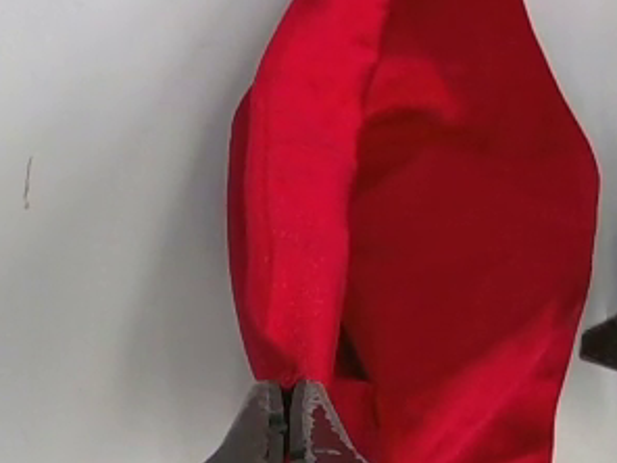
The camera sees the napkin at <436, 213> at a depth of 410 mm.
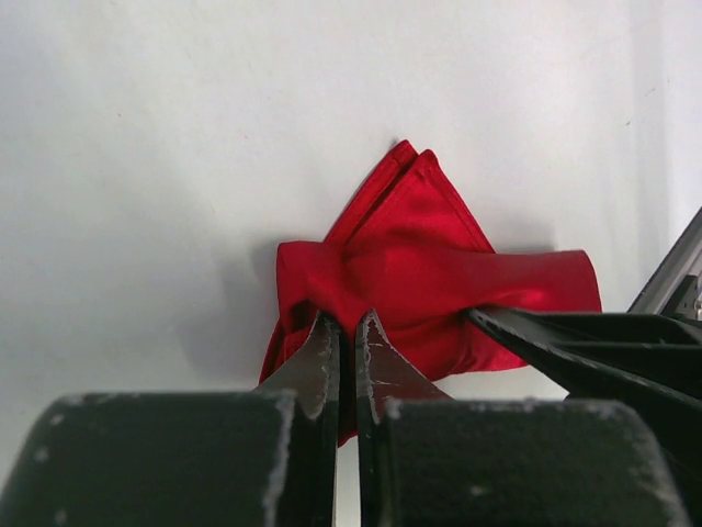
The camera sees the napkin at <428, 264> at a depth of 174 mm.
